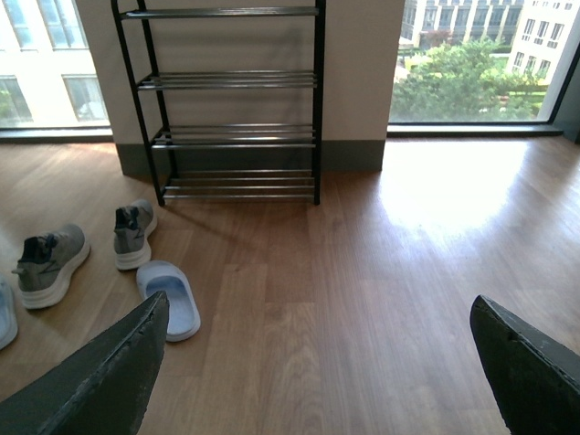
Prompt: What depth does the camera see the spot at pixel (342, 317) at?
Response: 75.2 cm

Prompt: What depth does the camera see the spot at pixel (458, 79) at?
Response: 156.5 cm

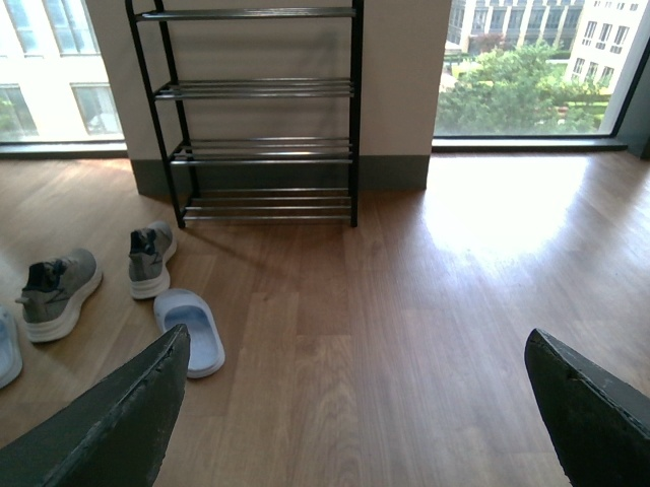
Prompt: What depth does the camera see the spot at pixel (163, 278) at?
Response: 88.0 cm

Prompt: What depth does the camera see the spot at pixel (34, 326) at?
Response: 77.2 cm

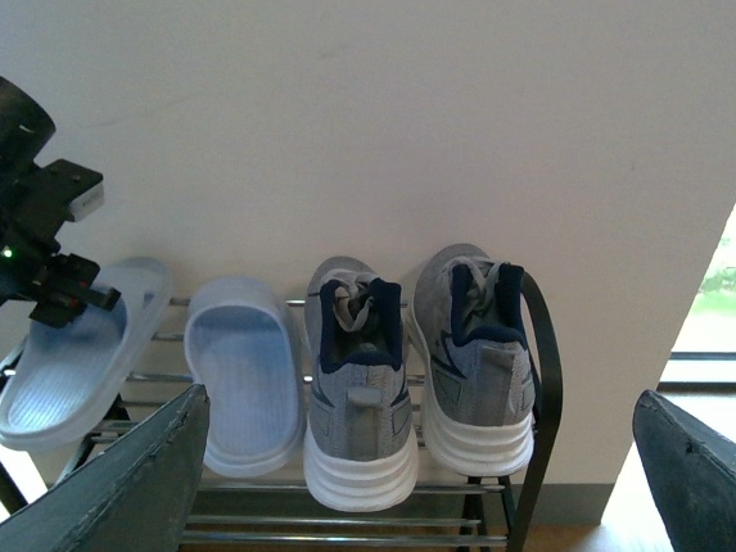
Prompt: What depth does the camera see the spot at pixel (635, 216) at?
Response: 53.1 cm

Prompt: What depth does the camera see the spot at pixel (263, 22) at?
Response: 45.2 cm

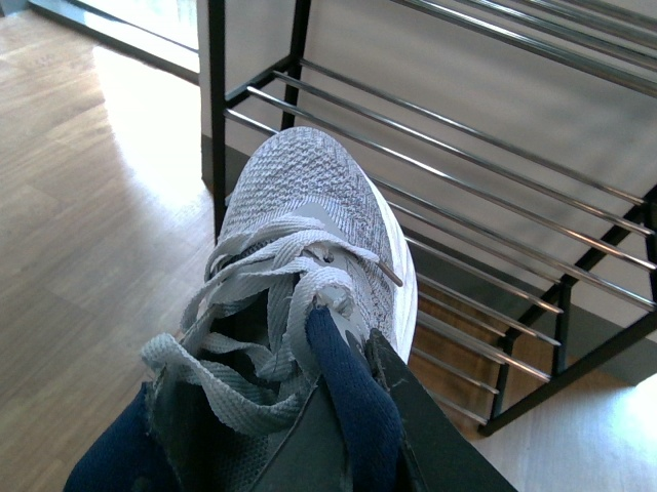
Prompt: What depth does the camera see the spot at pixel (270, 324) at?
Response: 10.7 cm

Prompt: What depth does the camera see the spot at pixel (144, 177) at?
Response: 96.2 cm

